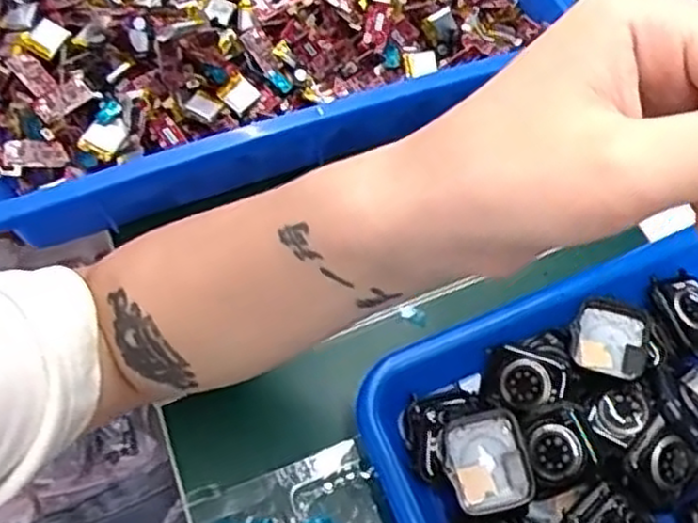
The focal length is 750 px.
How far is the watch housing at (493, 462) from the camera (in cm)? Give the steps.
Edge pixels: (472, 414), (498, 513)
Actual span ~ 4.7 cm
Span in pixels = sqrt((498 - 472)**2 + (513 - 414)**2) = 102 px
Depth = focal length * actual span / span in pixels = 750 * 4.7 / 102 = 34.6 cm
